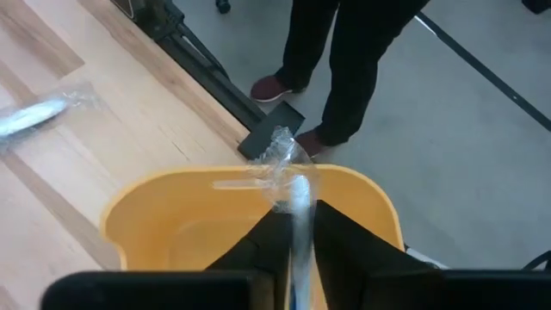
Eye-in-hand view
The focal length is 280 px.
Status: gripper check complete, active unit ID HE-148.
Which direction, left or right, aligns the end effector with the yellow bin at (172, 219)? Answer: Left.
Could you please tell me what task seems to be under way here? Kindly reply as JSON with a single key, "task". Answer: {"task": "moving a plastic-wrapped item with a gripper over a bin"}
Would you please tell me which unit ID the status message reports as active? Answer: The active unit ID is HE-148.
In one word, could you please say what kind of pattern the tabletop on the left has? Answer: Woodgrain
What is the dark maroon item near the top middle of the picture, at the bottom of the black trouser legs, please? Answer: A person's shoe
